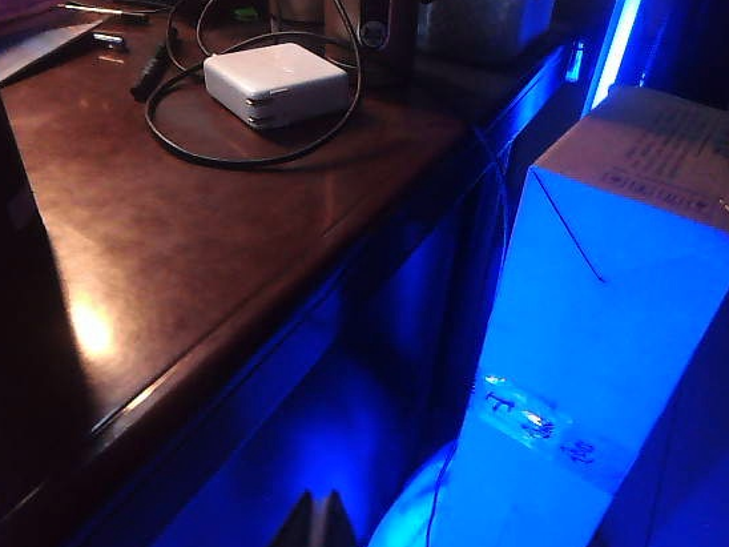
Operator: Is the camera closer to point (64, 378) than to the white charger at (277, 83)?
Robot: yes
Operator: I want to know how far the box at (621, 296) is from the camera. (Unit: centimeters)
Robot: 33.2 centimeters
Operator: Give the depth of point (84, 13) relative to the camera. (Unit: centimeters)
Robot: 54.6 centimeters
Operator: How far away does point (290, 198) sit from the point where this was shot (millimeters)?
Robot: 345 millimeters
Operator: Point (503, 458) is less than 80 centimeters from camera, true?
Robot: yes
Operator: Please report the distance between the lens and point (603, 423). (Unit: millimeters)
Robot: 380 millimeters
